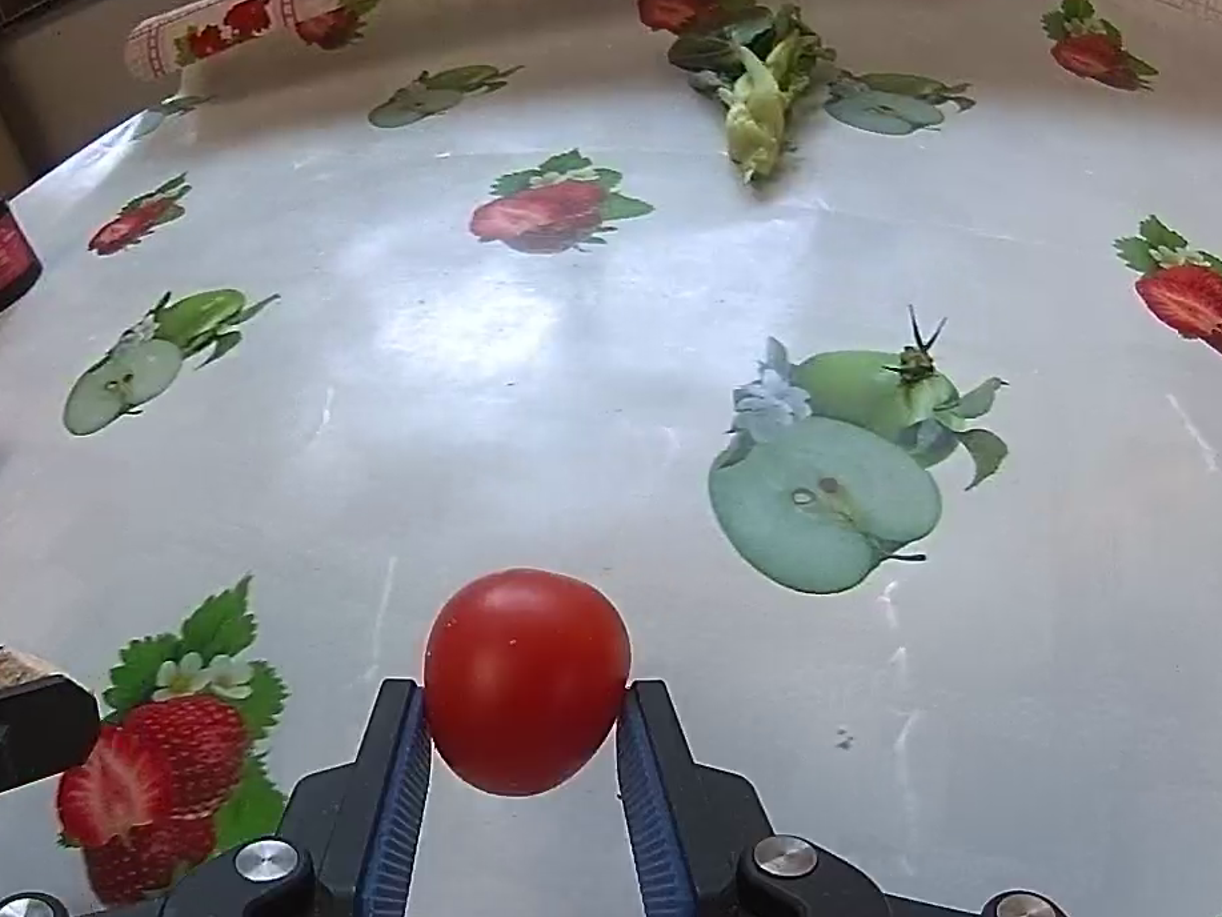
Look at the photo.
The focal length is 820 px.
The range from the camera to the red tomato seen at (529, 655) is 11.0 centimeters.
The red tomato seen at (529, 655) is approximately 2.9 centimeters in width.
